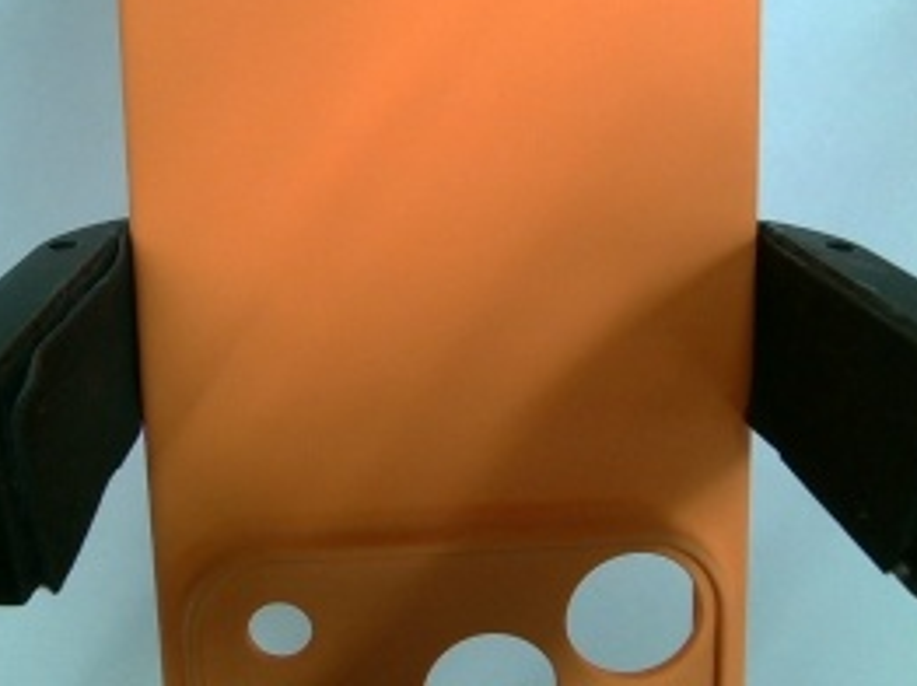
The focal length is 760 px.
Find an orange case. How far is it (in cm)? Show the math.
Pixel: (439, 29)
Endpoints: (138, 265), (750, 265)
Size in pixels = 750 - 138 = 612 px
Actual size ≈ 7.0 cm
Distance = focal length * actual size / size in pixels = 760 * 7.0 / 612 = 8.7 cm
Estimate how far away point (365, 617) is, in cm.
8.6
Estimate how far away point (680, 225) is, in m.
0.086
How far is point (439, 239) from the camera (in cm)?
8.5
